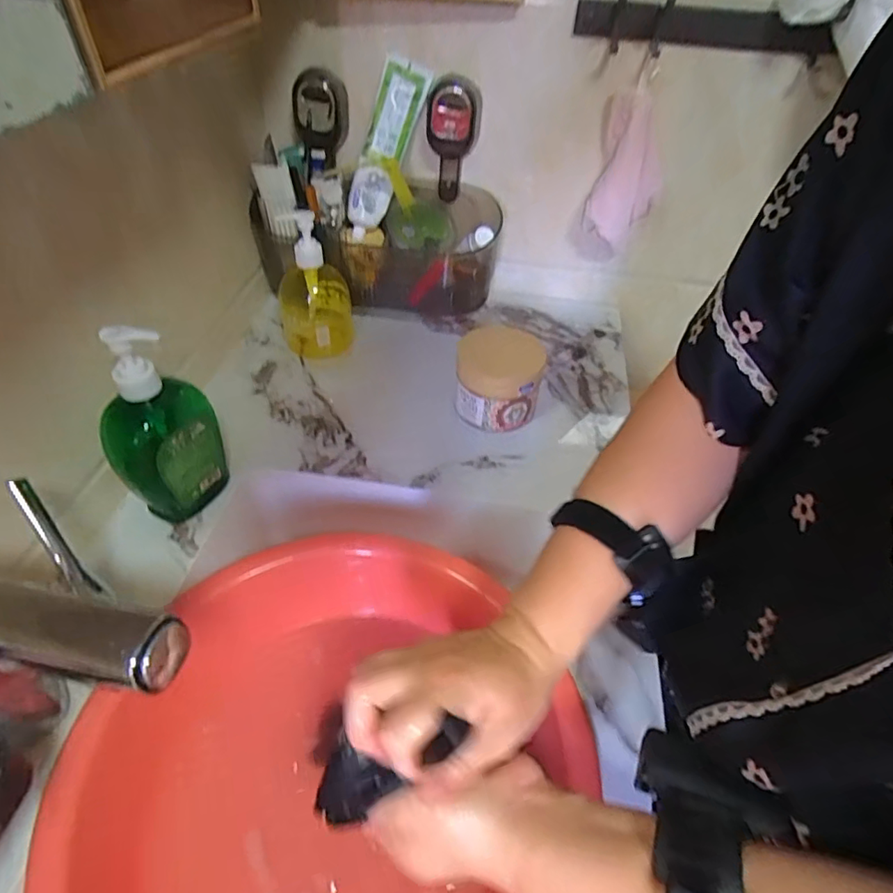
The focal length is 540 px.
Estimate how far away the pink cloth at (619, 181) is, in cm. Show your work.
Edges: (647, 89), (608, 252)
Physical span ≈ 20.2 cm
Apparent span = √((647 - 608)² + (252 - 89)²) = 168 px
Depth = focal length × physical span / apparent span = 540 × 20.2 / 168 = 64.9 cm
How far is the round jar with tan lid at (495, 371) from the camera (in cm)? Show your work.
Edges: (500, 324), (500, 432)
Physical span ≈ 12.0 cm
Apparent span = 432 - 324 = 108 px
Depth = focal length × physical span / apparent span = 540 × 12.0 / 108 = 60.0 cm
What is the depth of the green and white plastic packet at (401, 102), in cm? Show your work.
Edges: (405, 58), (378, 160)
Physical span ≈ 12.4 cm
Apparent span = √((405 - 378)² + (160 - 58)²) = 106 px
Depth = focal length × physical span / apparent span = 540 × 12.4 / 106 = 63.2 cm
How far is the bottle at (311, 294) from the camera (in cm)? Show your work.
Edges: (300, 210), (322, 359)
Physical span ≈ 18.4 cm
Apparent span = √((322 - 300)² + (359 - 210)²) = 151 px
Depth = focal length × physical span / apparent span = 540 × 18.4 / 151 = 65.8 cm
